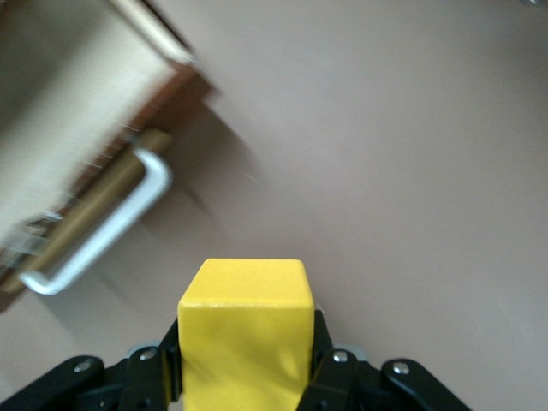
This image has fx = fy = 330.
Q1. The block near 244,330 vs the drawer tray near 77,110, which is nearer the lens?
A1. the block

